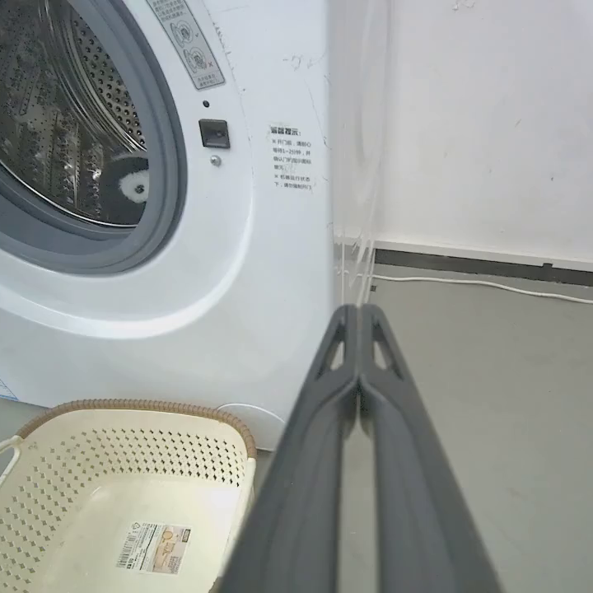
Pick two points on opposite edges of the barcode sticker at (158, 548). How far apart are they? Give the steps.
Actual size ~ 8.2 cm
Edges: (123, 544), (185, 551)
Size in pixels = sqrt((185 - 123)**2 + (551 - 544)**2) = 62 px
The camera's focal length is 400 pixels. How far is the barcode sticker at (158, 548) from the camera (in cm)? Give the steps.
Distance = focal length * actual size / size in pixels = 400 * 8.2 / 62 = 52.9 cm
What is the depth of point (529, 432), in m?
0.65
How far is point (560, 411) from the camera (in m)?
0.68
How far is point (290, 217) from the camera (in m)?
0.33
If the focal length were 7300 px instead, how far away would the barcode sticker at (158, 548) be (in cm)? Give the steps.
Distance = focal length * actual size / size in pixels = 7300 * 8.2 / 62 = 965.5 cm
